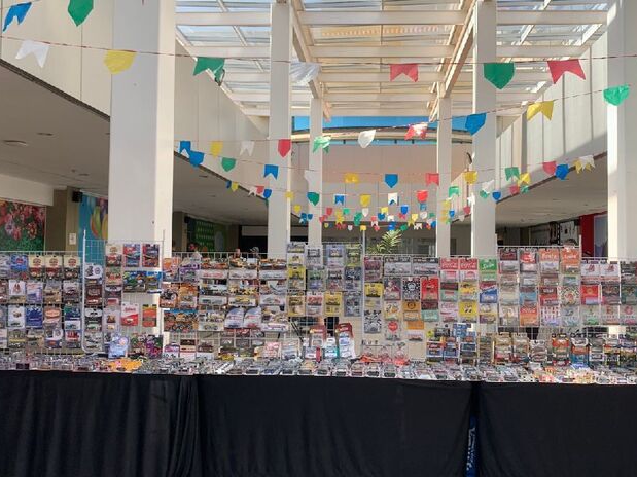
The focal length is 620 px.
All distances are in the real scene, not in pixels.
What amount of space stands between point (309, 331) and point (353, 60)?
10.7 metres

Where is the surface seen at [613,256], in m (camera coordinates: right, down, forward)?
(2.35, 0.14, 4.80)

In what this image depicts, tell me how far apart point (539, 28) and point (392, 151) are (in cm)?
1177

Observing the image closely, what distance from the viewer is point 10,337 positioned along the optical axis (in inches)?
169

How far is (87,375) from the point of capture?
146 inches

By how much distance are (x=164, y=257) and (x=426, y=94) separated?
1408 centimetres

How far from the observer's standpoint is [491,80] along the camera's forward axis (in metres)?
4.49

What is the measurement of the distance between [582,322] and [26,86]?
4.97 metres

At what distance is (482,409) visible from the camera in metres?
3.47

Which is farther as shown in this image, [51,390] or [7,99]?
[7,99]

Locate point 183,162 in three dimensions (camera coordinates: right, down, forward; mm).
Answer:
(-2081, -1172, 9688)

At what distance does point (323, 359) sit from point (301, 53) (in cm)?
938

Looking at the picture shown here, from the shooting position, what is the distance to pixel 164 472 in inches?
141

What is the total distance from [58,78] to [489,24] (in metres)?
6.98

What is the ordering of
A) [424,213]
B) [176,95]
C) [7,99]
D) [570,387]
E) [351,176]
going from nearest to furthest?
[570,387], [7,99], [176,95], [351,176], [424,213]

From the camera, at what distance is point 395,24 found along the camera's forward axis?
11377mm

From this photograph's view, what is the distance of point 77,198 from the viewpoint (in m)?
13.7

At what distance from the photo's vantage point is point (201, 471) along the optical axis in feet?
11.8

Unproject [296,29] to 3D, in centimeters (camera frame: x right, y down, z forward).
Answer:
(-40, -395, 1168)

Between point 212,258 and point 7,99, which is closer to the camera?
point 212,258

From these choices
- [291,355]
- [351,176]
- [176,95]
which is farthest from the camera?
[351,176]

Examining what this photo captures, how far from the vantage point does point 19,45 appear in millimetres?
4985
